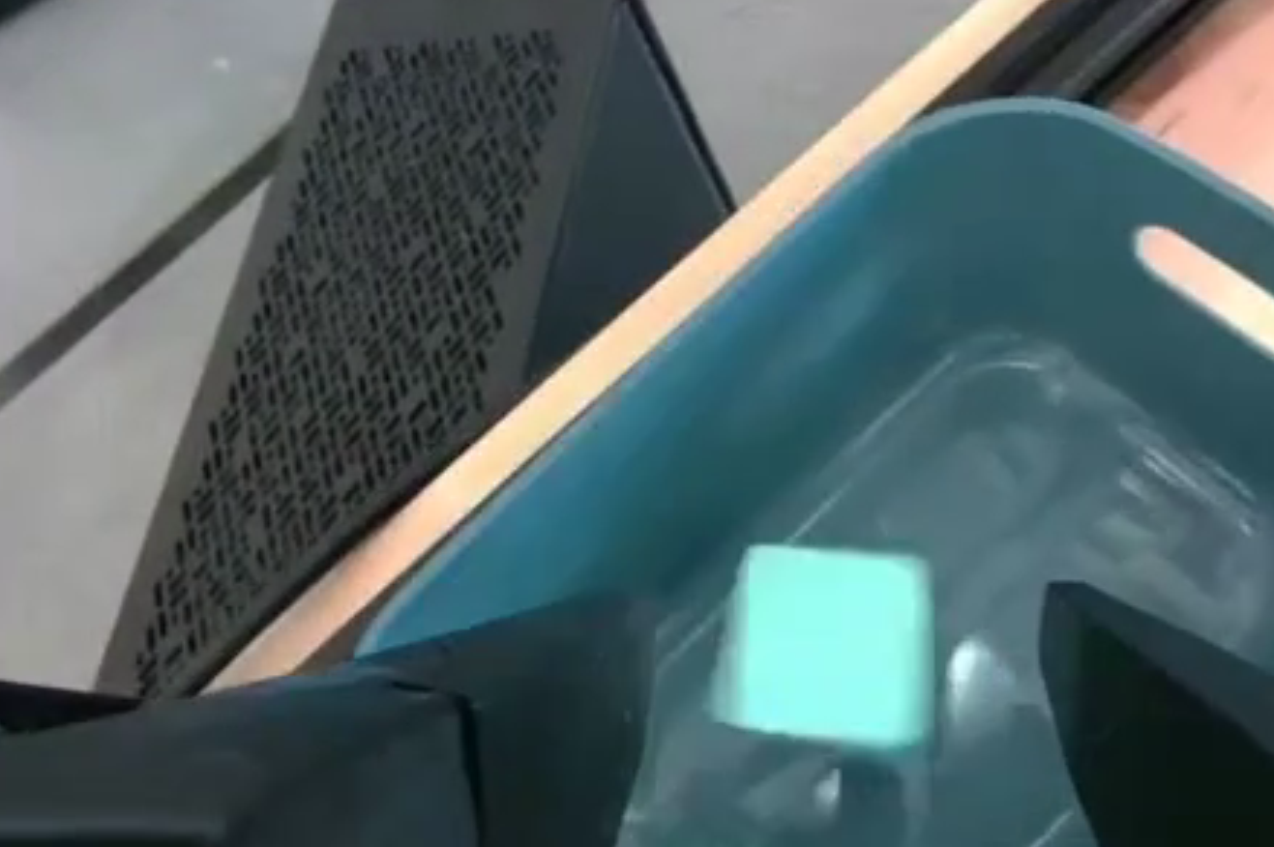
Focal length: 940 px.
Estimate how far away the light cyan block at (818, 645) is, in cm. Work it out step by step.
Actual size ≈ 3.3 cm
Edges: (726, 637), (931, 655)
Size in pixels = √((931 − 726)² + (655 − 637)²) = 206 px
Distance from the camera = focal length × actual size / size in pixels = 940 × 3.3 / 206 = 15.1 cm
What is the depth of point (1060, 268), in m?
0.167
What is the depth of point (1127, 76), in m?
0.206
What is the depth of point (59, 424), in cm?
149.6
